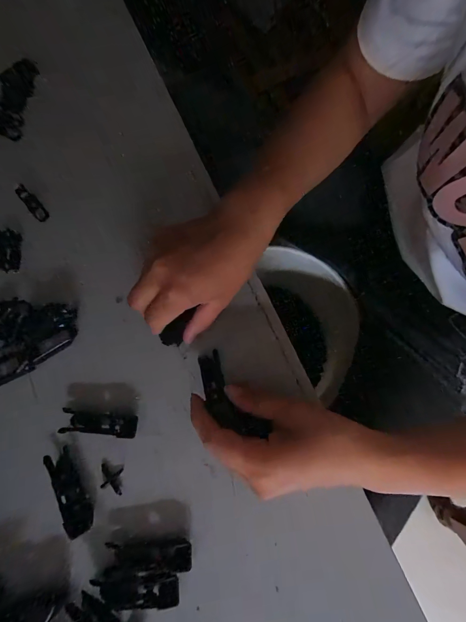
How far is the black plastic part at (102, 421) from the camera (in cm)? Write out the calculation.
Endpoints: (59, 428), (135, 435)
Real size ~ 6.6 cm
Size in the image = sqrt((135 - 59)**2 + (435 - 428)**2) = 76 px
Focal length ~ 310 px
Distance = focal length * real size / size in the image = 310 * 6.6 / 76 = 26.9 cm
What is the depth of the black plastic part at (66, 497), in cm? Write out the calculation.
Endpoints: (61, 448), (88, 531)
Real size ~ 7.1 cm
Size in the image = sqrt((88 - 61)**2 + (531 - 448)**2) = 87 px
Distance = focal length * real size / size in the image = 310 * 7.1 / 87 = 25.3 cm
